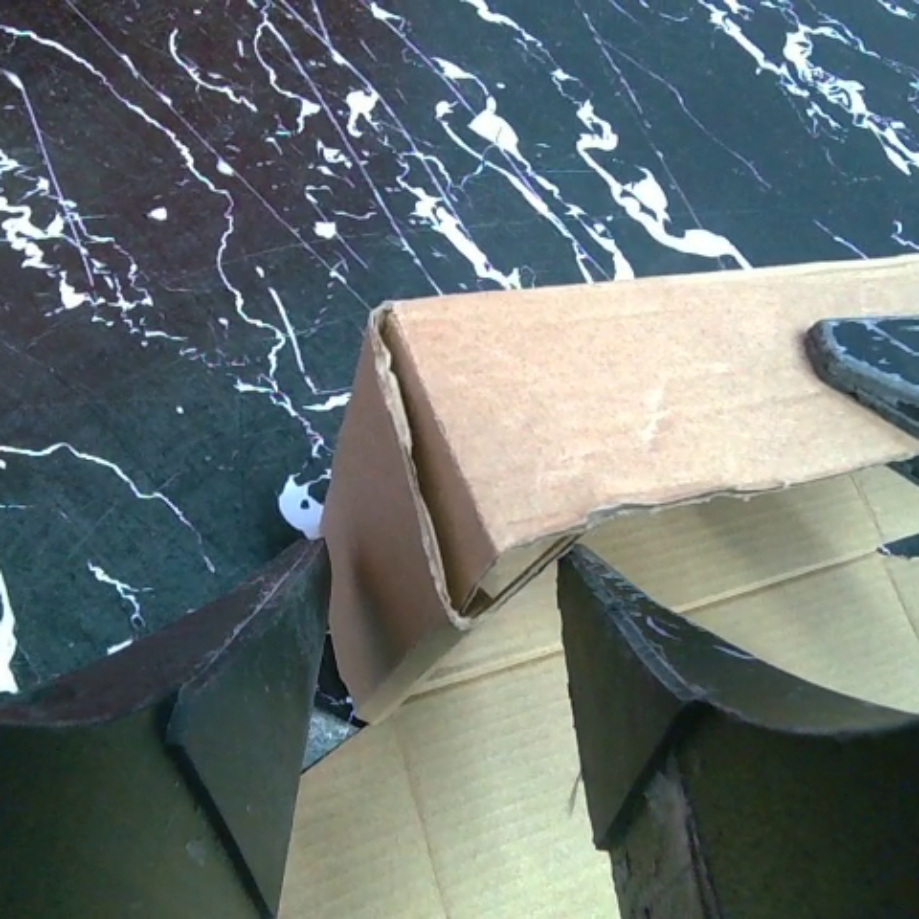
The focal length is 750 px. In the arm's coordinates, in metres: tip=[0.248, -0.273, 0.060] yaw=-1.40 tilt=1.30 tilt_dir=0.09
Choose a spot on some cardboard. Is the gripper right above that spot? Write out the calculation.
Cardboard: at (515, 420)
Going straight down, the gripper lands at: (439, 563)
Gap right in the image ≈ 0.001 m
Gap up in the image ≈ 0.010 m
Image right, in the arm's axes = (cos(yaw), sin(yaw)) = (cos(-1.40), sin(-1.40)) = (0.170, -0.985)
Image up, in the arm's axes = (-sin(yaw), cos(yaw)) = (0.985, 0.170)
Move = gap right * image right + gap up * image up = 0.001 * (0.170, -0.985) + 0.010 * (0.985, 0.170) = (0.010, 0.001) m
Goal = tip + move = (0.248, -0.273) + (0.010, 0.001) = (0.258, -0.272) m
Distance to move = sqrt(0.010^2 + 0.001^2) = 0.010 m
Lined up (within 0.02 m)? 0.010 < 0.02, so yes
